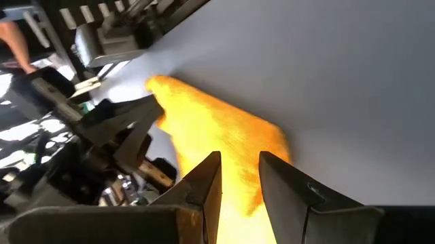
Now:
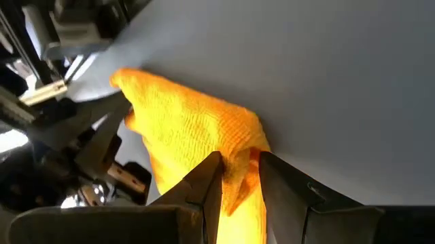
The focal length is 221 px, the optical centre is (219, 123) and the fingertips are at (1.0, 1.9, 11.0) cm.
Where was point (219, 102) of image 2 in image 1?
[243, 114]
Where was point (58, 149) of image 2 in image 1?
[100, 145]
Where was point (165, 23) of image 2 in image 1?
[198, 39]
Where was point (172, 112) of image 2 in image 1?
[199, 119]
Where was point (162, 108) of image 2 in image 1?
[190, 115]
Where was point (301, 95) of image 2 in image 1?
[321, 114]
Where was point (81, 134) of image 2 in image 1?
[119, 133]
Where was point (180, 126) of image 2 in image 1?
[206, 131]
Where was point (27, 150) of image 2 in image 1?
[74, 144]
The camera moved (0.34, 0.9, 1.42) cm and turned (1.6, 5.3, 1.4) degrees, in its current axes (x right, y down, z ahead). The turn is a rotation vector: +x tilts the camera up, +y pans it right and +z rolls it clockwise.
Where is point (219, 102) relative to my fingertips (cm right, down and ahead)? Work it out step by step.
Same point in image 1: (243, 114)
Lens distortion: small
Without the rotation = (243, 114) rotated by (-1.6, -5.3, -1.4) degrees = (222, 120)
Parallax in y = 120 − 102 = 18 px
Pixels from centre = 120 − 123 = -3 px
Depth = (focal length × move down − pixels from centre × move ahead) ÷ parallax = (221 × 0.9 − (-3) × 1.42) ÷ 18 = (198.9 − (-4.26)) ÷ 18 = 203.16 ÷ 18 = 11.3 cm
Right of the camera = (x − centre x) × depth ÷ focal length = (219 − 219) × 11.3 ÷ 221 = 0.0 cm
Down from the camera = (y − centre y) × depth ÷ focal length = (102 − 123) × 11.3 ÷ 221 = -1.1 cm
Offset = (right, down, depth) − fingertips = (0.0, -1.1, 11.3) − (1.0, 1.9, 11.0) = (-1.0, -3.0, 0.3) cm
Would closing now pinch that exact spot? no
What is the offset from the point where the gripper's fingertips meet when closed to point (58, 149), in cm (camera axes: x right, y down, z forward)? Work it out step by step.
Same point in image 1: (100, 145)
Lens distortion: small, but the parallax is too slight for a reliable depth
Estimated depth ≈ 18.3 cm
Right of the camera ≈ -13.6 cm
Down from the camera ≈ 2.2 cm
Offset = (right, down, depth) − fingertips = (-13.6, 2.2, 18.3) − (1.0, 1.9, 11.0) = (-14.6, 0.3, 7.3) cm
Would closing now pinch that exact spot? no
